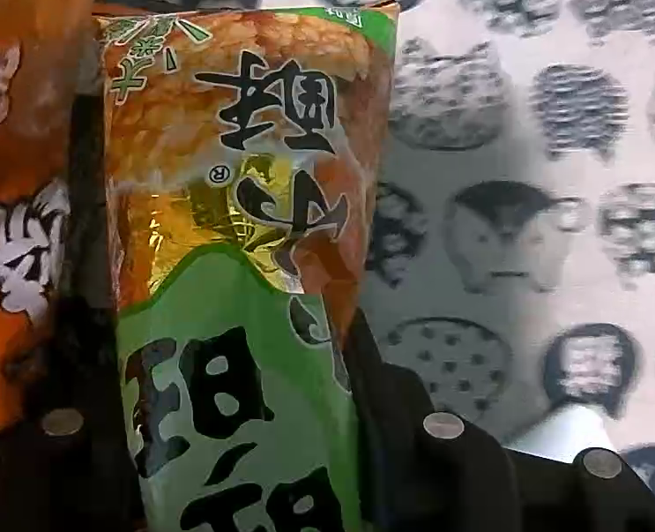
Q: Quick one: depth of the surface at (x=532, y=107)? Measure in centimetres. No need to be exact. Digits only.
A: 17
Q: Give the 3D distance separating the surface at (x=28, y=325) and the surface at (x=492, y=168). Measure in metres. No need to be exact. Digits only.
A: 0.14
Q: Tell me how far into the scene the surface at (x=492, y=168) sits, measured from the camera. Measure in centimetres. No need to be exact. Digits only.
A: 17
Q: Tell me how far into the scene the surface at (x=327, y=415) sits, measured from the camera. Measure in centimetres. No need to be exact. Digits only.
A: 8
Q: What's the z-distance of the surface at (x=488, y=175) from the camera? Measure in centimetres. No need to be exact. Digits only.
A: 17
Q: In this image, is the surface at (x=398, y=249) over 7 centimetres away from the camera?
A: Yes.
